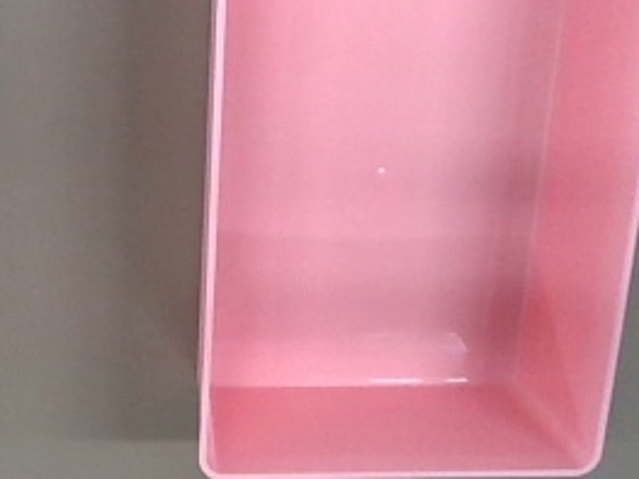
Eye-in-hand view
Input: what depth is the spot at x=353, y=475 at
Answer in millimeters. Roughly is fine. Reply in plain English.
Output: About 565 mm from the camera.
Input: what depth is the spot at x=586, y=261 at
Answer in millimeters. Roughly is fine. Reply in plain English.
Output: About 597 mm from the camera.
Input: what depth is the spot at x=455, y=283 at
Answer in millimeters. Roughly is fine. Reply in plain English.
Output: About 649 mm from the camera.
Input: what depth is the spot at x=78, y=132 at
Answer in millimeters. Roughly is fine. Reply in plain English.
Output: About 561 mm from the camera.
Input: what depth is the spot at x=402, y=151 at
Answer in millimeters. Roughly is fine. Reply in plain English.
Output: About 612 mm from the camera.
